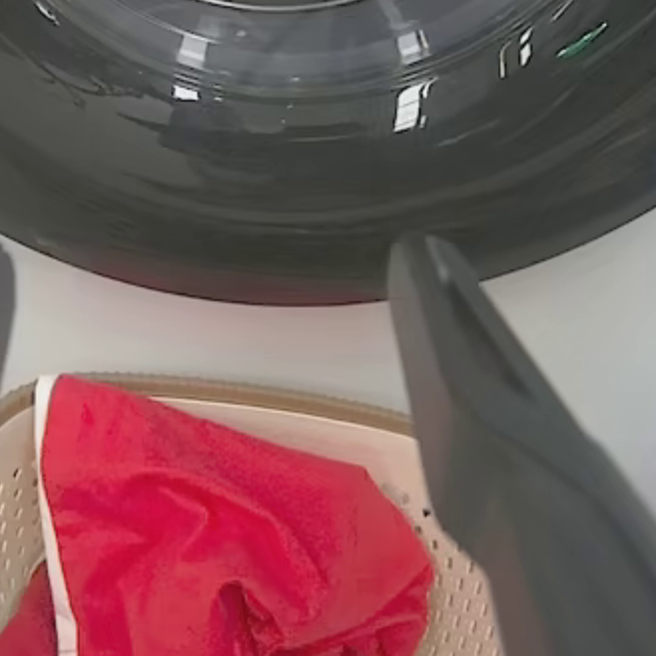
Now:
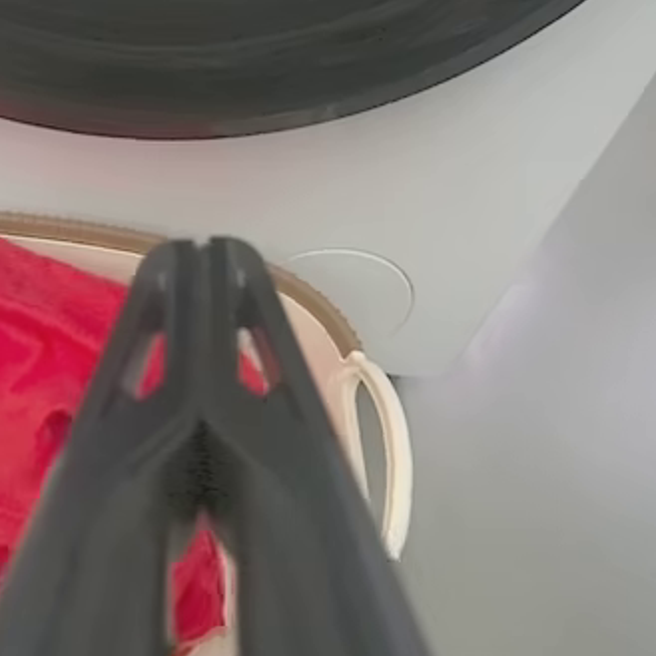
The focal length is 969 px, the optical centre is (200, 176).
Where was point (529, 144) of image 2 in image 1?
out of view
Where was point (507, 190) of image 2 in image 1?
out of view
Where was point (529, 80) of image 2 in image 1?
out of view
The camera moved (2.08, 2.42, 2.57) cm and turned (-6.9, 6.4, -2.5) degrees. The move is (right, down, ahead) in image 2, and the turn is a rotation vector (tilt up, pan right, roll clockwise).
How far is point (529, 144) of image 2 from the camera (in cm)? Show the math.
Match in image 1: out of view, so can't triangulate
Depth by eye ~ 48.6 cm
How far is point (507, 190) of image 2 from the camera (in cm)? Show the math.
Match in image 1: out of view, so can't triangulate
Depth by eye ~ 50.5 cm
